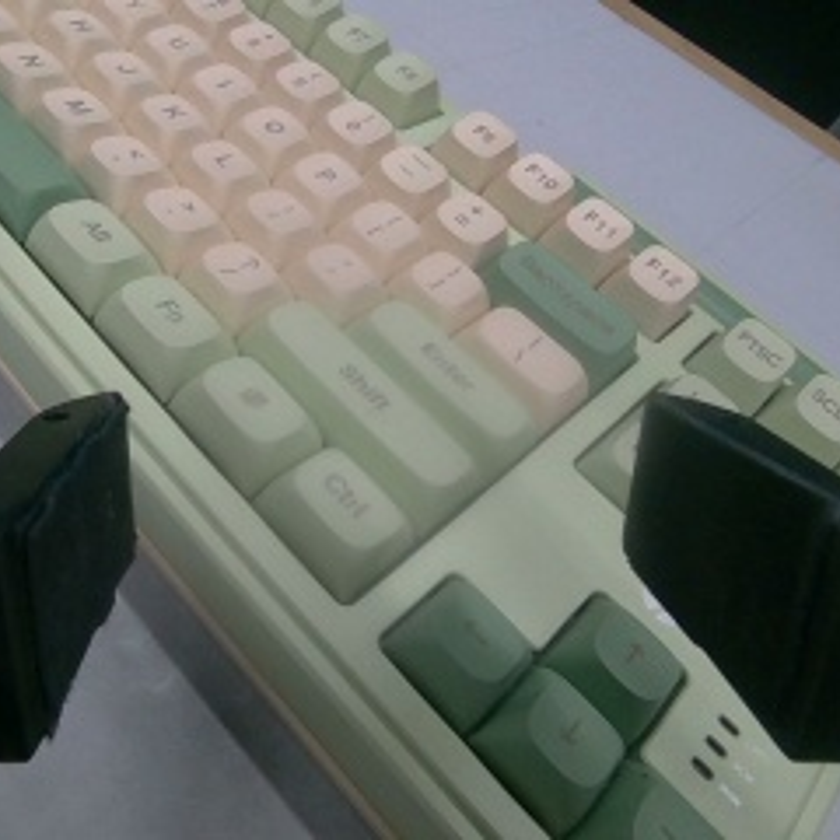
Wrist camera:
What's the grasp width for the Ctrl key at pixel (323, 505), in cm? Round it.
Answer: Looks like 2 cm.
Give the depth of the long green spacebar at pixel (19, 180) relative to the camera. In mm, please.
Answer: Close to 148 mm.
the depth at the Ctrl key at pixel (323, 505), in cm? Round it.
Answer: Looks like 12 cm.
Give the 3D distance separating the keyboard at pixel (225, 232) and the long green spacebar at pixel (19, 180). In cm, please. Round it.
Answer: The distance is about 4 cm.
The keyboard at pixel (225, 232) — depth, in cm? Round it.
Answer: I'd say 16 cm.
